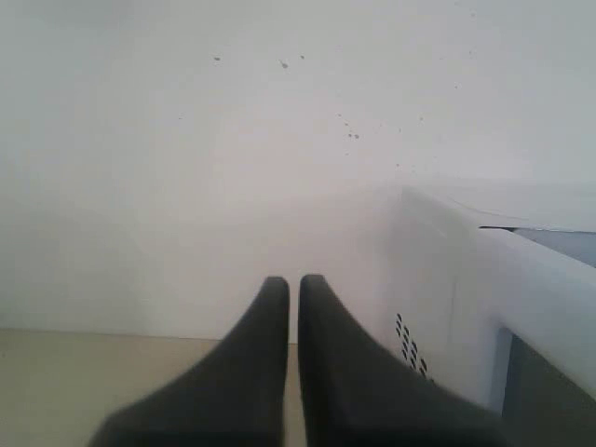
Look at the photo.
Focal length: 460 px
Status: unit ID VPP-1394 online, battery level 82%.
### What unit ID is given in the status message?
The unit ID given is VPP-1394.

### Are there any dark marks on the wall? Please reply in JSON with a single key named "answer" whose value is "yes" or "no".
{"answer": "yes"}

### Distance of the pale wall at (233, 139) from the lens? (Unit: mm) Roughly is fine. Leave out the unit.
620

### Tell me how far it is between the pale wall at (233, 139) and point (274, 91). (Unit: mm) Roughly is fine. Leave out the unit.
84

### Do you think point (271, 402) or point (479, 84) is closer to the camera?
point (271, 402)

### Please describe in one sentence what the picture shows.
The picture shows a dark, blurred gripper in front of a pale wall with a few dark marks, with a tan surface below and a white, angular object on the right.

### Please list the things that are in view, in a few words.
Pale wall, tan surface, white angular object, dark gripper

### how far apart point (479, 84) and point (248, 117)
(Unit: mm) Roughly is fine. Leave out the unit.
308

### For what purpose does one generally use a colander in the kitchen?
A colander is generally used to drain water from foods such as pasta or washed vegetables.

